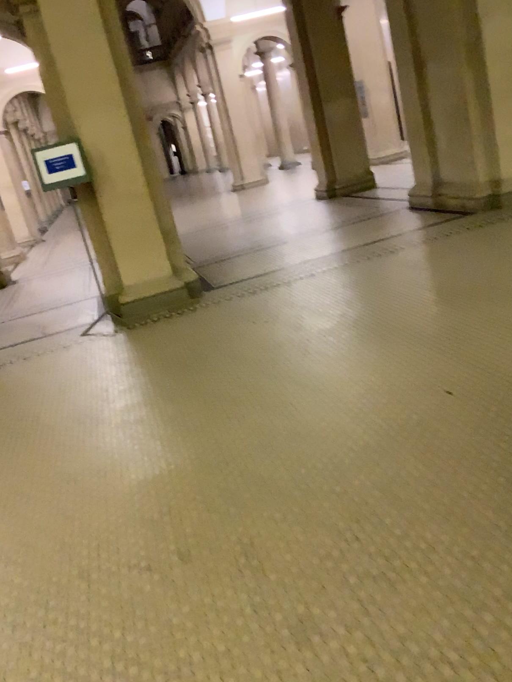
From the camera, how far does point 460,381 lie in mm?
3504

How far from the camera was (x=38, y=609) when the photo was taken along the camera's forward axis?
2463mm

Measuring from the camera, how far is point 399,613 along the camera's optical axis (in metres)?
2.04

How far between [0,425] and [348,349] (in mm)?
2379

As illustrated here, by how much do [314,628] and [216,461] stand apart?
1.33 metres

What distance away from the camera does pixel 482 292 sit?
4.77 m

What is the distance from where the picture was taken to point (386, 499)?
2623 mm

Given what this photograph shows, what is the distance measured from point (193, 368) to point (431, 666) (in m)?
3.08

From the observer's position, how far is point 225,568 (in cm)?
244

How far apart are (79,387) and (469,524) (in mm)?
3264

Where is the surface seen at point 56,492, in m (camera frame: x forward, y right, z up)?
(3.37, -0.99, -0.76)

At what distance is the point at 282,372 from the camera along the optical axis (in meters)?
4.25

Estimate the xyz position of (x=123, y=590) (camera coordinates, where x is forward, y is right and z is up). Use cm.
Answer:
(246, -48, -90)

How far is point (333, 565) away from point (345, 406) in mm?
1313

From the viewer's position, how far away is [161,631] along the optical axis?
221 centimetres

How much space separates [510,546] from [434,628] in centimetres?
43

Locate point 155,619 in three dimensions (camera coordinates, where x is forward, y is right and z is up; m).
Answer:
(2.27, -0.34, -0.93)

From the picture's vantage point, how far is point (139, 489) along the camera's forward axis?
3195 mm
